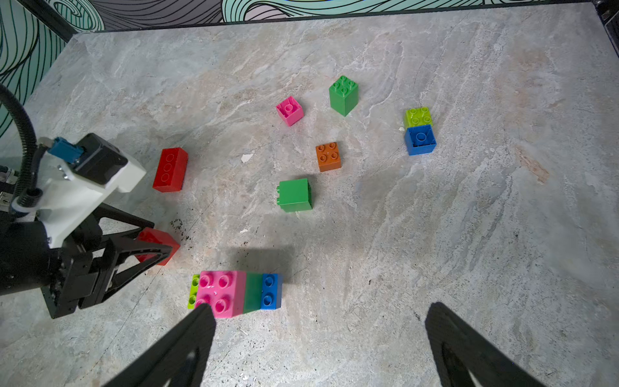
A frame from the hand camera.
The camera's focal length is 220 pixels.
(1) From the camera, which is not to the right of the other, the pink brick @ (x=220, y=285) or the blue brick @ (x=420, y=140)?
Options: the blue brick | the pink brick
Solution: the pink brick
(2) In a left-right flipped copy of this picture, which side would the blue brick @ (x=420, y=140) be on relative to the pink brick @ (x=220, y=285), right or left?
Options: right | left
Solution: left
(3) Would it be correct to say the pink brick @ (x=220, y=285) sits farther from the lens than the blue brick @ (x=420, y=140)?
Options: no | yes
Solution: no
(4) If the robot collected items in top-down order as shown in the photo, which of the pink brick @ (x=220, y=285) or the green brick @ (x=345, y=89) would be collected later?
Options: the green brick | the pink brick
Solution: the pink brick
